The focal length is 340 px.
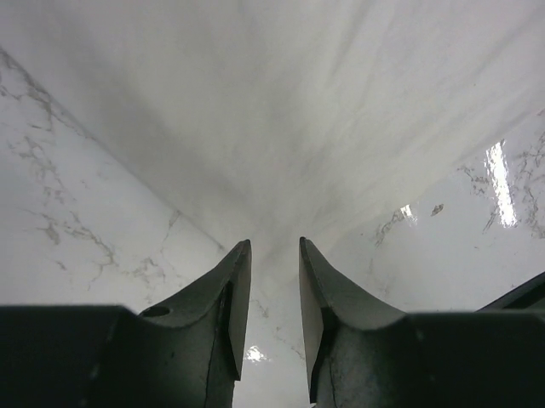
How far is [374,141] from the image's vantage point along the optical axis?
0.651ft

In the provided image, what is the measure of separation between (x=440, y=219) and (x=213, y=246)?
0.163 m

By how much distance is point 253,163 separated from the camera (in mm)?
188

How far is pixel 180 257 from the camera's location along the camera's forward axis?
0.677ft

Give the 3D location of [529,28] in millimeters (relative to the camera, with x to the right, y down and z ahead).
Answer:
(142, -100, 187)

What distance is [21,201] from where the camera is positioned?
0.555 ft

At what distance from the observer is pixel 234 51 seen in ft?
0.519

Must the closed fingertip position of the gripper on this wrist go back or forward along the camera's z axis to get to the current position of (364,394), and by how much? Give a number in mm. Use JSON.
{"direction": "back", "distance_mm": 98}

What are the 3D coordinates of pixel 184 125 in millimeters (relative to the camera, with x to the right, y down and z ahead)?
(-47, -41, 169)

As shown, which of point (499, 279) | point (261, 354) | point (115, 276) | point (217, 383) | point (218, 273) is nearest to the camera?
point (217, 383)

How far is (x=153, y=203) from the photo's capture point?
0.610 feet

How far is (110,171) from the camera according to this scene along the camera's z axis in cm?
17.2

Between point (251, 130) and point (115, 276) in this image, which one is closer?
point (251, 130)

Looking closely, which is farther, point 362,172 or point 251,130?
point 362,172

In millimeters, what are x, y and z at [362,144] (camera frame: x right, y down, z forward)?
(50, -36, 197)

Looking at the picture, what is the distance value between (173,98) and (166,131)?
1.7 cm

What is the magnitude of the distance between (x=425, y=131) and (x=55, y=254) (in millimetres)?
228

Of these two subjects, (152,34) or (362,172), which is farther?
(362,172)

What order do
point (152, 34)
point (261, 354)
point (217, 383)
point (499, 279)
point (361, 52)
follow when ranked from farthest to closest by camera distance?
point (499, 279)
point (261, 354)
point (361, 52)
point (152, 34)
point (217, 383)

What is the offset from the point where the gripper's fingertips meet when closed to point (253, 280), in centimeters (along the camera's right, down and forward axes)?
(-1.5, 3.3, 7.8)

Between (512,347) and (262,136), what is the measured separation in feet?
0.530

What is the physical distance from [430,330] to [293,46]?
0.159 metres

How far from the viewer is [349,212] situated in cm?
21.9

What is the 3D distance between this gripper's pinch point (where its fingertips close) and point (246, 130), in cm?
6.7

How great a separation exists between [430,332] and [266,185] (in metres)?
0.167

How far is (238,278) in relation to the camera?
10.4 centimetres

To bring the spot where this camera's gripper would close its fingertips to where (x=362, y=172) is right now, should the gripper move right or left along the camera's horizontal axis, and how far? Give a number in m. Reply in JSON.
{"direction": "right", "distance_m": 0.054}
